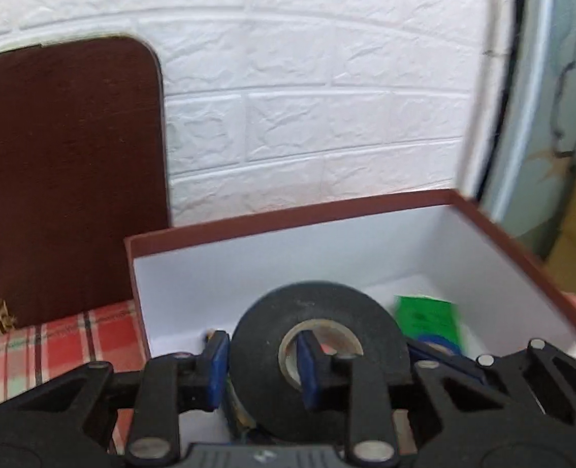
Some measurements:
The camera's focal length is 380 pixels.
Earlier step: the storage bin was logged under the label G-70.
How far are the checked cloth at (x=89, y=344) and the spot at (x=427, y=318) from each other?
299 mm.
For this image, determine the depth of the spot at (x=492, y=286).
303 mm.
Let me know the depth of the surface at (x=514, y=337).
280 mm.
The spot at (x=427, y=318) and the white brick wall at (x=322, y=74): which one is nearer to the camera?
The spot at (x=427, y=318).
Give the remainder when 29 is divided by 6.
It is 5
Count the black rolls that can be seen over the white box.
Just one
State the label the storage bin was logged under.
The storage bin was logged under the label G-70.
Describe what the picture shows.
A black gripper with blue parts is at a black roll in or over an open white box with a brown rim, with a white brick wall behind it.
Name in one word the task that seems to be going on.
Packing
